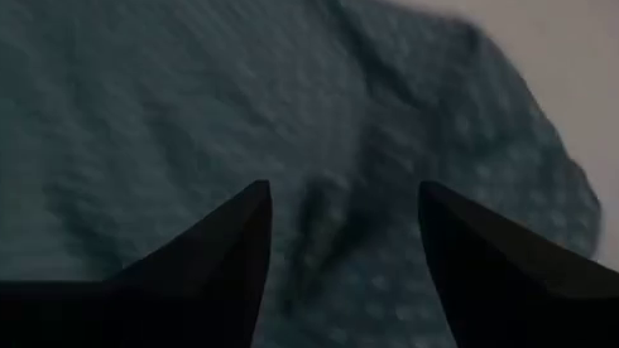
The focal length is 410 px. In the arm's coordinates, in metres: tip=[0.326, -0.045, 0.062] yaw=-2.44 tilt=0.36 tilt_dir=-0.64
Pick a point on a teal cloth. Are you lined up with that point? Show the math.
Teal cloth: pixel (132, 80)
Going straight down, the gripper lands at: (343, 165)
Gap right in the picture ≈ -0.097 m
Gap up in the picture ≈ 0.039 m
Picture right, in the arm's axes = (cos(yaw), sin(yaw)) = (cos(-2.44), sin(-2.44)) = (-0.764, -0.645)
Picture up, in the arm's axes = (-sin(yaw), cos(yaw)) = (0.645, -0.764)
Move = gap right × picture right + gap up × picture up = -0.097 × (-0.764, -0.645) + 0.039 × (0.645, -0.764) = (0.099, 0.033) m
Goal = tip + move = (0.326, -0.045) + (0.099, 0.033) = (0.425, -0.012) m
Length of the move = √(0.099² + 0.033²) = 0.104 m
Lined up (within 0.02 m)? 0.104 ≥ 0.02, so no
